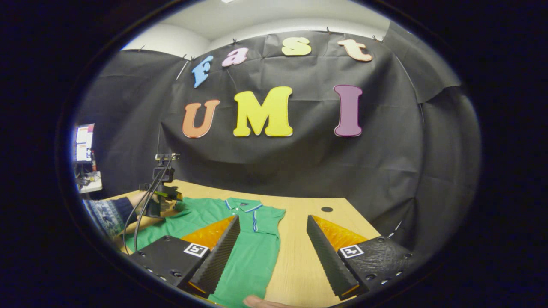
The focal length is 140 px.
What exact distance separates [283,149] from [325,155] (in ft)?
0.73

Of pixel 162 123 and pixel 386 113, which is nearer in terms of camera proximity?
pixel 386 113

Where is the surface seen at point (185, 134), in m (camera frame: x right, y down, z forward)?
(-0.653, -0.186, 0.831)

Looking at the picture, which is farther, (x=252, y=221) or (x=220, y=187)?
(x=220, y=187)

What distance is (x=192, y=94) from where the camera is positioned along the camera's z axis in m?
0.86

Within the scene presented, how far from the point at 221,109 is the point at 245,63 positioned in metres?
0.43

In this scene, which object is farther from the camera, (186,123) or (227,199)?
(186,123)

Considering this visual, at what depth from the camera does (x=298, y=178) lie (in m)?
0.72

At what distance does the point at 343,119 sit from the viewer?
60.5cm

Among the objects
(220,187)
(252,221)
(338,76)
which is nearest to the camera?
(252,221)

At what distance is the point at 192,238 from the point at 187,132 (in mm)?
977

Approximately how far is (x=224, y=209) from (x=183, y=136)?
0.70 metres

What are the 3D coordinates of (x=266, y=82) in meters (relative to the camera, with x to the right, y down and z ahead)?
(-0.048, -0.510, 0.711)

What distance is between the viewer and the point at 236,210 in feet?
1.66

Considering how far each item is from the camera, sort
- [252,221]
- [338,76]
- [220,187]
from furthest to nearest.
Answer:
[220,187] > [338,76] > [252,221]

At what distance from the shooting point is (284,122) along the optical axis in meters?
0.70

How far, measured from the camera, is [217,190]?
2.466ft

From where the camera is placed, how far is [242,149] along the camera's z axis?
0.76 m

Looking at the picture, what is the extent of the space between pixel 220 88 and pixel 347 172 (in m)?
1.01

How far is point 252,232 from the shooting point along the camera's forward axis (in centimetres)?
36.9

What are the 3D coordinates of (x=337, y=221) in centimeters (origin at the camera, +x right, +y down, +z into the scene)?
(24.0, 28.1, 43.4)

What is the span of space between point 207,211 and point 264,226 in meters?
0.24

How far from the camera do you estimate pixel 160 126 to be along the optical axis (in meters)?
0.82
